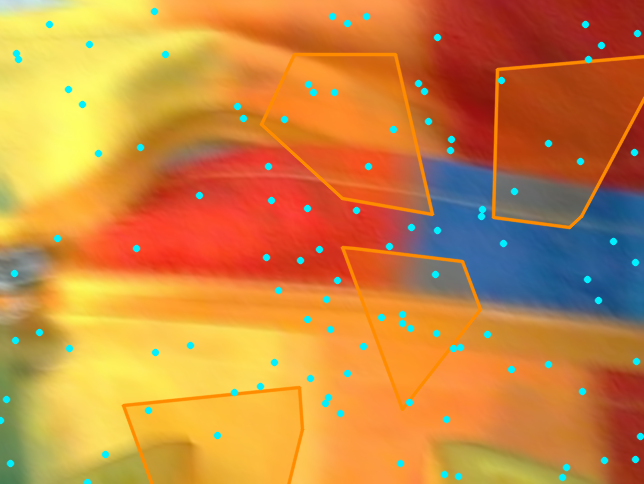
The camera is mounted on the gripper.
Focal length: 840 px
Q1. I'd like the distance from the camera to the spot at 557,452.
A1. Approx. 158 mm.

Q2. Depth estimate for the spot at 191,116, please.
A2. Approx. 168 mm.

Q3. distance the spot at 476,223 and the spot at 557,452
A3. Approx. 45 mm.

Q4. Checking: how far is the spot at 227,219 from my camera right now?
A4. Approx. 163 mm.

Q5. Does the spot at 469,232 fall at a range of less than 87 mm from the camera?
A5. No.

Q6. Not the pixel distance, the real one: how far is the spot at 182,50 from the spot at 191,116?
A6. Approx. 13 mm.

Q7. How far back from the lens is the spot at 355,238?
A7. Approx. 163 mm.

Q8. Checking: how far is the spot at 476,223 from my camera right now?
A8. Approx. 166 mm.

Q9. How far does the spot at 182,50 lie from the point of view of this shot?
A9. Approx. 165 mm.

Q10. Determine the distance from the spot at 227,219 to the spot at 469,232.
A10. Approx. 47 mm.

